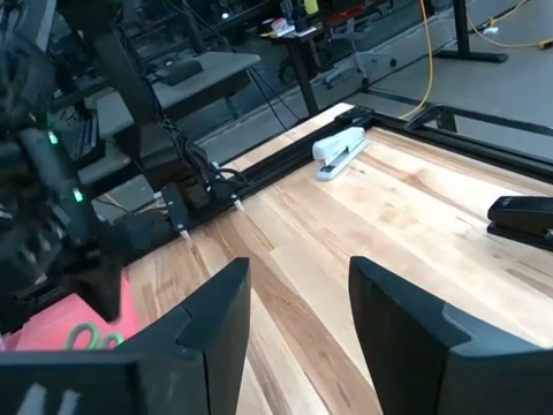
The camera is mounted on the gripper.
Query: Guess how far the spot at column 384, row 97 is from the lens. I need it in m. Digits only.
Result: 3.15
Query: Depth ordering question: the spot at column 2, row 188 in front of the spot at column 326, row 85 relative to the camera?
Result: yes
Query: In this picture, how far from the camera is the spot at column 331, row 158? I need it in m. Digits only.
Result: 0.65
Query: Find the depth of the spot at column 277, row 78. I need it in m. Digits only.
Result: 3.74
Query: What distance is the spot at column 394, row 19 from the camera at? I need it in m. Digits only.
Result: 3.68
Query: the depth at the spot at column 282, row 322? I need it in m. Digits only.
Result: 0.43
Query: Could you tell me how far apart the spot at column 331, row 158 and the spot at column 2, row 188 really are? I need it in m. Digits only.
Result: 0.48
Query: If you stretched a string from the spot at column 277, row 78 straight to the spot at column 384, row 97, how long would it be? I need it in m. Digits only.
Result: 1.13
